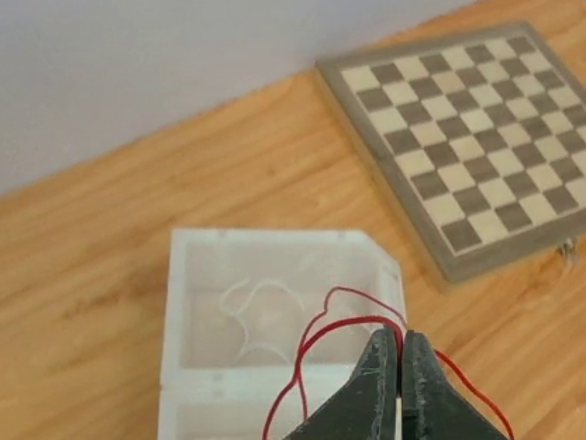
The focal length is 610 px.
The camera is separated from the spot at pixel (302, 179) by 0.600 metres.
The actual distance between the spot at pixel (302, 96) and the spot at pixel (569, 264) is close to 0.326 metres.
The spot at pixel (26, 11) appears at a camera distance of 0.469 metres.
